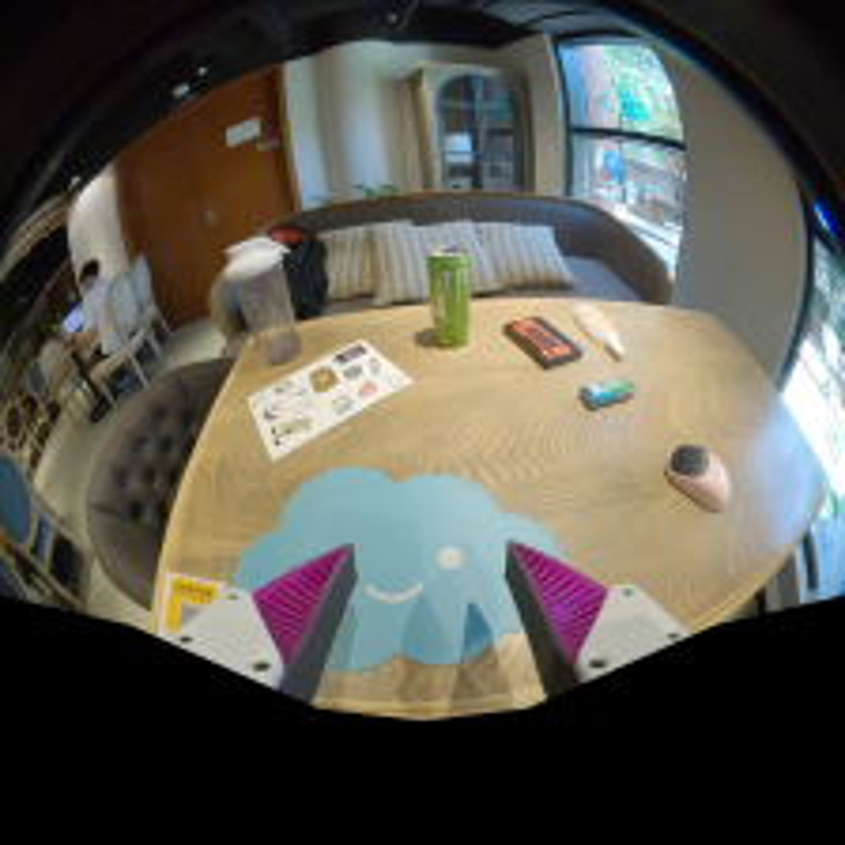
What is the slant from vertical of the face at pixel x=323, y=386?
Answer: 89 deg
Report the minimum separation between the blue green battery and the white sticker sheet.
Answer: 231 mm
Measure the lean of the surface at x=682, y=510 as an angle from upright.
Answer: 90 deg
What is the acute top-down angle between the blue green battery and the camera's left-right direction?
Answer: 9 deg
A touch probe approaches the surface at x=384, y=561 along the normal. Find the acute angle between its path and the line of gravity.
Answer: 0 deg
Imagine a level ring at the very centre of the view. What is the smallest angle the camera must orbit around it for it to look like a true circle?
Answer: 43 deg
